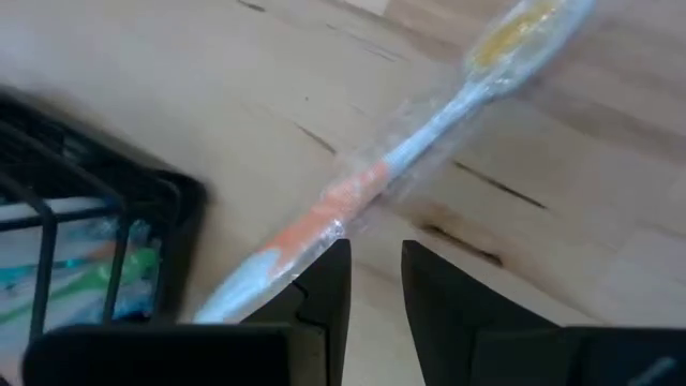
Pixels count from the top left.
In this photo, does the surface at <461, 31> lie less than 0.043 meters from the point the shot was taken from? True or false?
false

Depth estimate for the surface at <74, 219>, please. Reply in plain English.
Maybe 0.105 meters.

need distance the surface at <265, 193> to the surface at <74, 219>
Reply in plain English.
Approximately 0.061 meters.

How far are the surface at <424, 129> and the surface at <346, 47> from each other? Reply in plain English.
That's roughly 0.039 meters.

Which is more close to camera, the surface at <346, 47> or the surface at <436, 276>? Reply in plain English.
Looks like the surface at <436, 276>.

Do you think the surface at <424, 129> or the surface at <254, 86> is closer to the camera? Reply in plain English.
It looks like the surface at <424, 129> is nearer.

